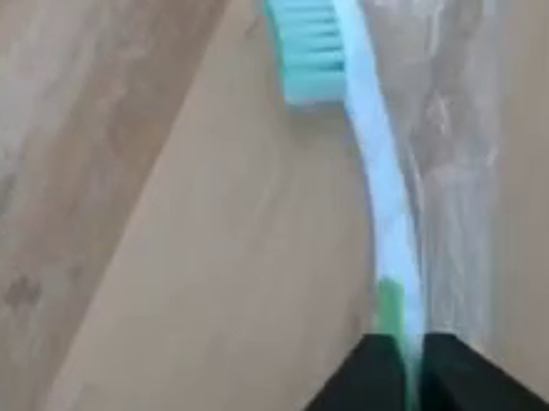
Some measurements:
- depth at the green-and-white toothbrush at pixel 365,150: 0.130 metres
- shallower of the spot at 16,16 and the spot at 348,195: the spot at 348,195
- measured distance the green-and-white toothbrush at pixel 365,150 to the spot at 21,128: 0.060 metres
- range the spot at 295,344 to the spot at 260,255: 0.015 metres
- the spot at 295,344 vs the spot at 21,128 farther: the spot at 21,128
